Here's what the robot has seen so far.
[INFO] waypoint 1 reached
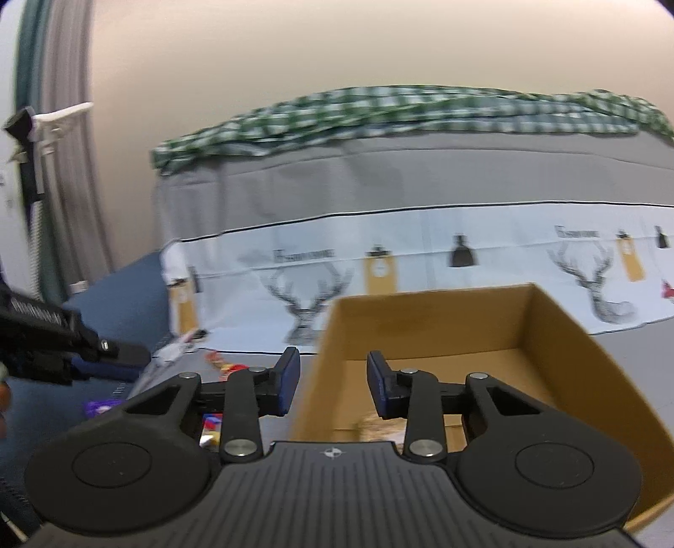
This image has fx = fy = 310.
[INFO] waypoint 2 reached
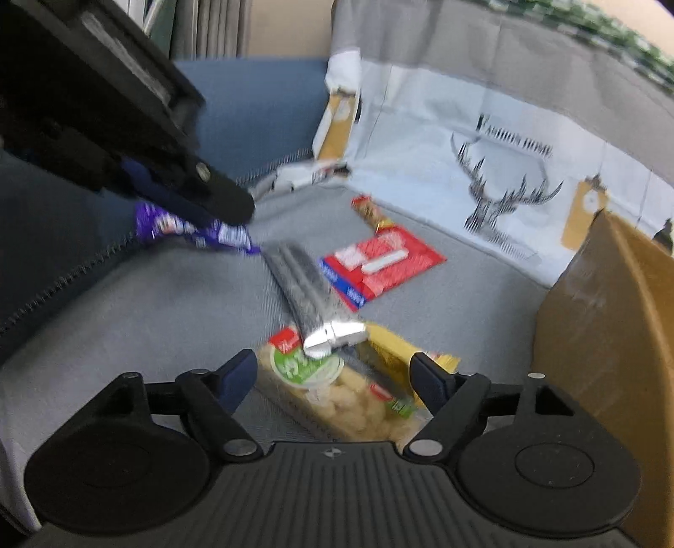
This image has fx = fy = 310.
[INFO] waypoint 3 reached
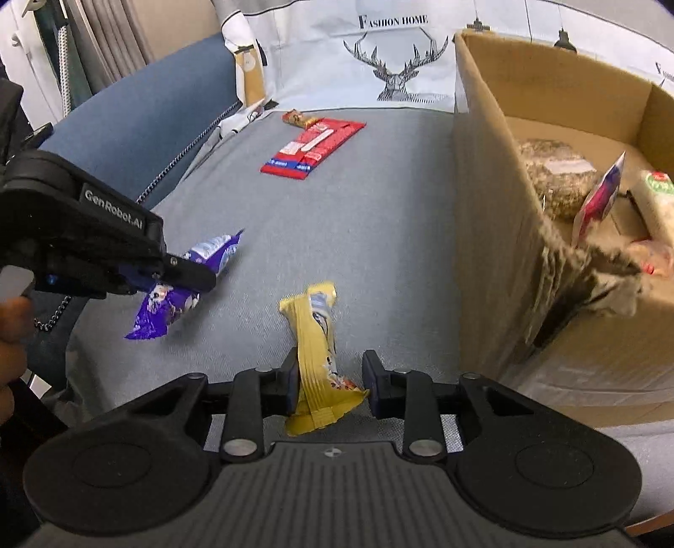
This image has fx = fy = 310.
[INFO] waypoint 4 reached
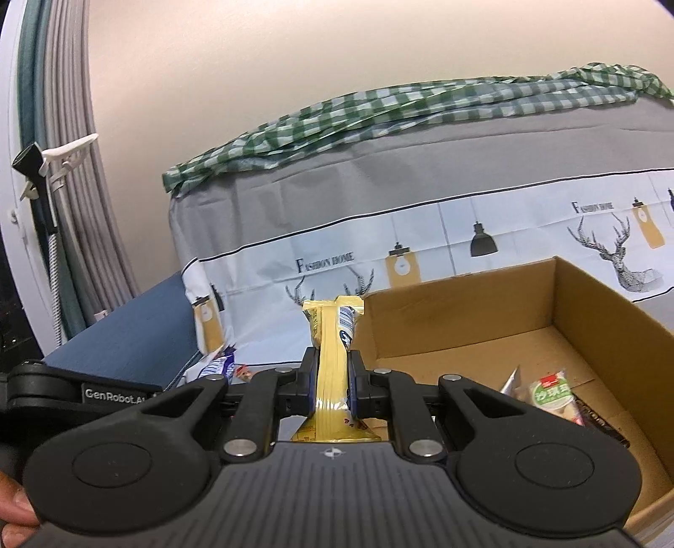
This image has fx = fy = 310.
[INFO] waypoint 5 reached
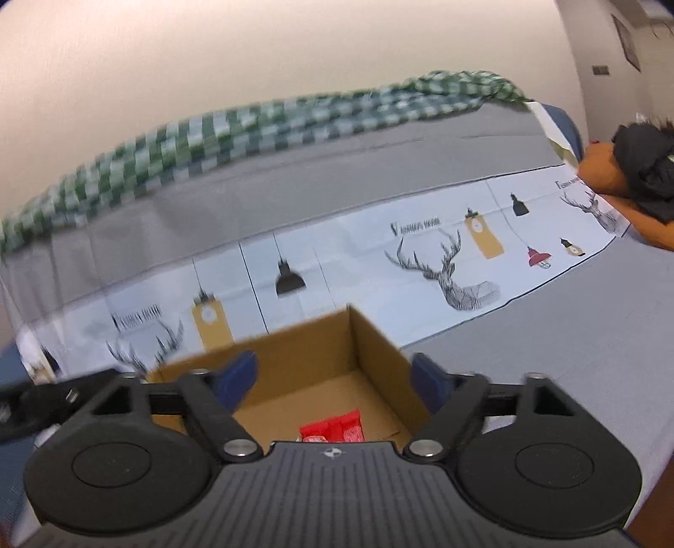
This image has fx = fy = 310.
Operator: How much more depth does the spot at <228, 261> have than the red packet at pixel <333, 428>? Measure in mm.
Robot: Depth difference is 296 millimeters.
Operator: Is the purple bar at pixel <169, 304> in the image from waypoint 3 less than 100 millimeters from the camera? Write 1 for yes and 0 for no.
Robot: 0
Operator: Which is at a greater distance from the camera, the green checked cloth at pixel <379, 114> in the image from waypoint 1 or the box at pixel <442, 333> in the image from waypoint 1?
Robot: the green checked cloth
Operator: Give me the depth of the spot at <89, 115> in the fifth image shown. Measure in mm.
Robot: Close to 558 millimeters.
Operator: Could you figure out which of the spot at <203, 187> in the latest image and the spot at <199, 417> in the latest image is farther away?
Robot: The spot at <203, 187> in the latest image sits farther back.
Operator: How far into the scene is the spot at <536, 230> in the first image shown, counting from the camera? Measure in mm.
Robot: Roughly 559 millimeters from the viewpoint.
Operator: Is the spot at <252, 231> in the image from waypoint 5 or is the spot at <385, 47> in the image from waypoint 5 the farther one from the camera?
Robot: the spot at <385, 47> in the image from waypoint 5
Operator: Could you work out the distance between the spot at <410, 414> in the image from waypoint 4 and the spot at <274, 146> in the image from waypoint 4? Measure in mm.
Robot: That's roughly 677 millimeters.
